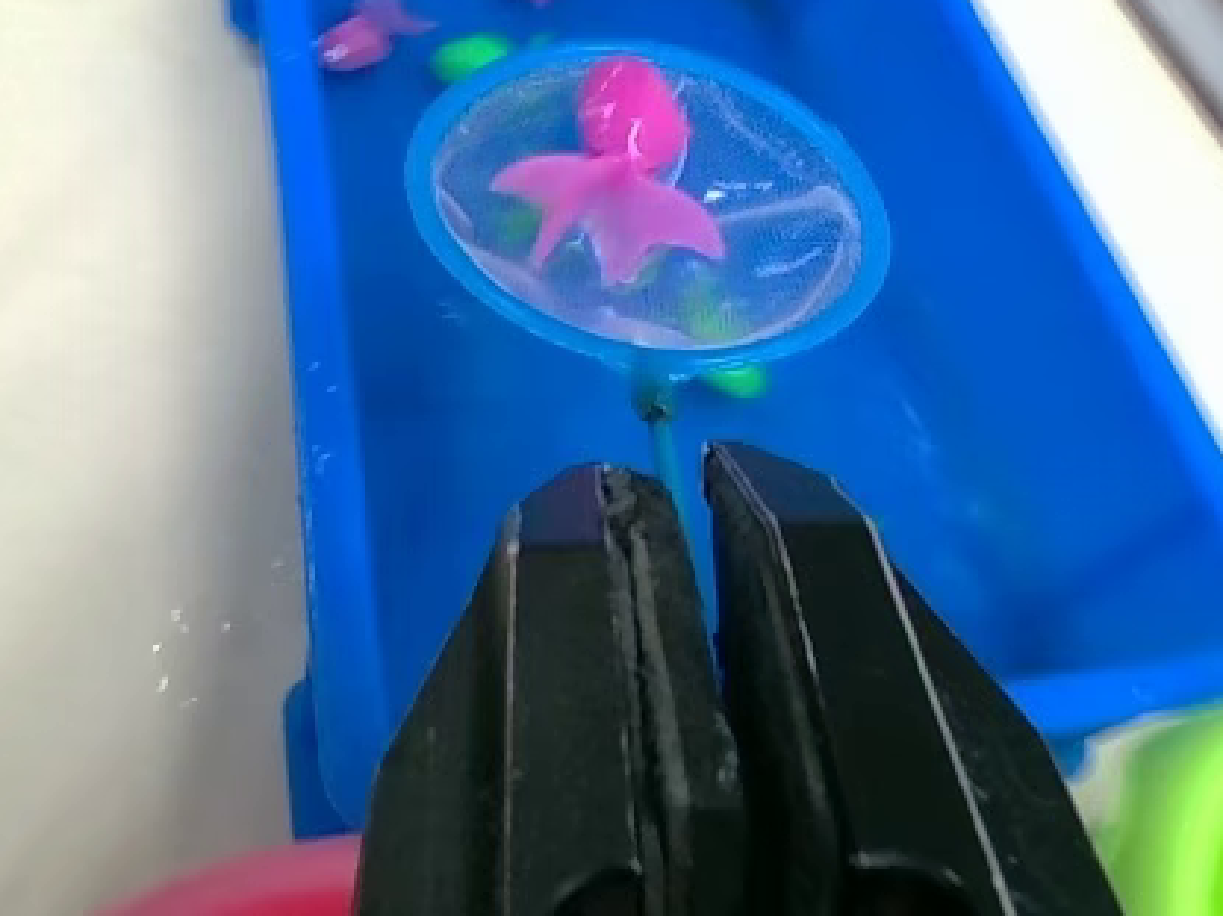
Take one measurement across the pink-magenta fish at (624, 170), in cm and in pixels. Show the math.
Physical span ≈ 2.8 cm
Edge pixels: (528, 201), (682, 152)
Span in the image = √((682 - 528)² + (201 - 152)²) = 162 px
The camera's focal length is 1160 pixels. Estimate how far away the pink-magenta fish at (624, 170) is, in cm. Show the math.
Depth = focal length × physical span / span in the image = 1160 × 2.8 / 162 = 20.0 cm
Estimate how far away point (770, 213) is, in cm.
19.6
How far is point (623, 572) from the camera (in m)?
0.073
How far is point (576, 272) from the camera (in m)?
0.182
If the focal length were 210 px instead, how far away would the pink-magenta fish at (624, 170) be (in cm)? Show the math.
Depth = focal length × physical span / span in the image = 210 × 2.8 / 162 = 3.6 cm
